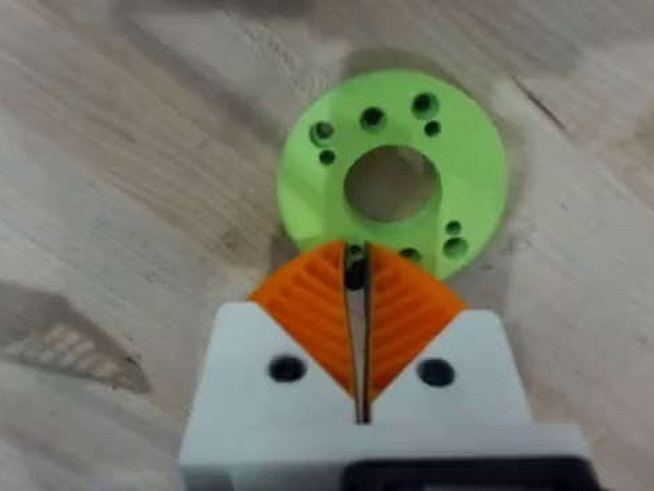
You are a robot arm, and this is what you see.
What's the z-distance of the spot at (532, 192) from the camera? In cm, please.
Looks like 20.7 cm.

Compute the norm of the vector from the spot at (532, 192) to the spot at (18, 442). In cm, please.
Just about 28.8 cm.

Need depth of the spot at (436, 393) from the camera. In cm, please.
Roughly 11.5 cm from the viewpoint.

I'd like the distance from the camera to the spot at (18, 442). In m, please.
Approximately 0.273 m.

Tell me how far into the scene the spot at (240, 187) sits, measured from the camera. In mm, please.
I'd say 212 mm.

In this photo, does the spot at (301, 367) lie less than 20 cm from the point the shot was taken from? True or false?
true

